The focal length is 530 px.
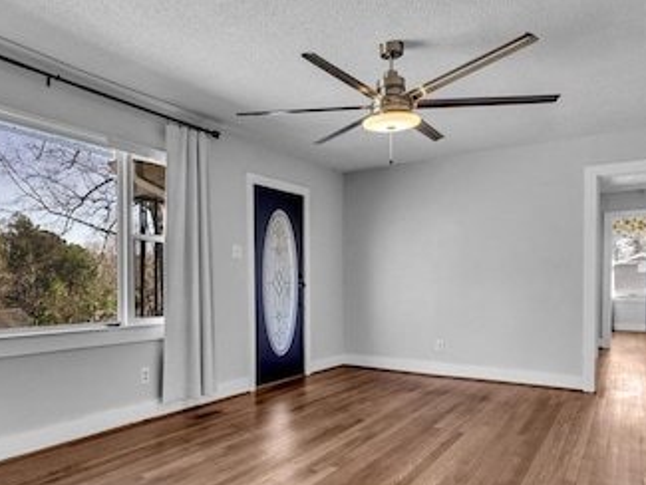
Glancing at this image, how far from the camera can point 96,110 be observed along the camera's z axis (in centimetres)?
359

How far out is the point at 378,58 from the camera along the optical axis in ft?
11.1

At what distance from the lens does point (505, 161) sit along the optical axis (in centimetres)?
570

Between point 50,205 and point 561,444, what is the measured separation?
12.0 ft

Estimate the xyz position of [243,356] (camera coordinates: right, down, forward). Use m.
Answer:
(-0.76, 1.08, 4.85)

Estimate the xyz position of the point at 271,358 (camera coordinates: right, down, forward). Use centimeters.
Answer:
(-55, 119, 531)

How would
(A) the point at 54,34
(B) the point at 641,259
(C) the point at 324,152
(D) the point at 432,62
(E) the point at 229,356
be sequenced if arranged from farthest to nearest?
1. (B) the point at 641,259
2. (C) the point at 324,152
3. (E) the point at 229,356
4. (D) the point at 432,62
5. (A) the point at 54,34

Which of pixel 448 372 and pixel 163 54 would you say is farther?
pixel 448 372

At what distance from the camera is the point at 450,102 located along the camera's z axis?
9.95 feet

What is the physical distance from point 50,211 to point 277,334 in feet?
9.02

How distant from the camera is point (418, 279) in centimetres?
613

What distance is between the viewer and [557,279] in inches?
212

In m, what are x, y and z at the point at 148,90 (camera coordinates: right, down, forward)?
(-1.26, -1.08, 3.76)

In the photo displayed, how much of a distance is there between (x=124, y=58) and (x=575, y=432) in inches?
152

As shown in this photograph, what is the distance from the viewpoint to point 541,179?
5.52m

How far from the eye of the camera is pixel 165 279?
12.9ft

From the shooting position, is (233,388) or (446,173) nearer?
(233,388)

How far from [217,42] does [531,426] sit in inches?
132

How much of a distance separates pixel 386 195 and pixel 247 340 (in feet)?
8.24

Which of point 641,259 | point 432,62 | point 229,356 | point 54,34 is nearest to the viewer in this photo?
point 54,34

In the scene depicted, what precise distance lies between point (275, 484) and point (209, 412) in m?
1.57

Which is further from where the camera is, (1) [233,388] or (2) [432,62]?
(1) [233,388]

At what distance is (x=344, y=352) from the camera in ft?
21.3
